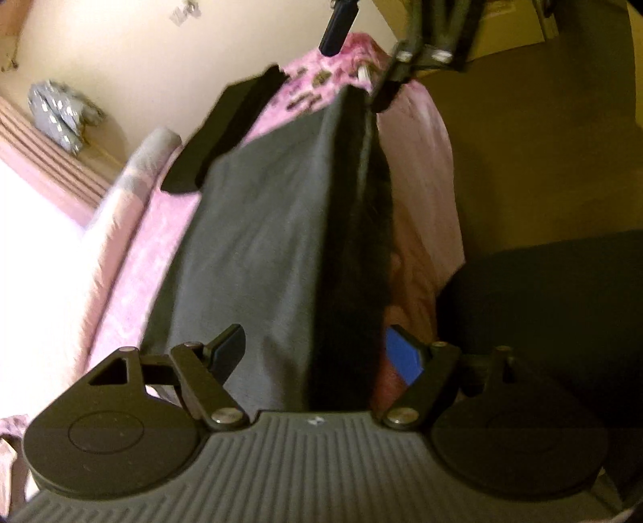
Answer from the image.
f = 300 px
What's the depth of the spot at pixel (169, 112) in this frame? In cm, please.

169.8 cm or so.

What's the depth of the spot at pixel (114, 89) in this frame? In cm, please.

154.4 cm or so.

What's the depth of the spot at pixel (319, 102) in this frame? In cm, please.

41.7 cm or so.

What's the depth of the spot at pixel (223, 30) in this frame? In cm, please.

119.4 cm or so.

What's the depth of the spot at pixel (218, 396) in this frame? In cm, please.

6.9 cm or so.

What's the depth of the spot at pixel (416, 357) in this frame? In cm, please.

9.7 cm or so.

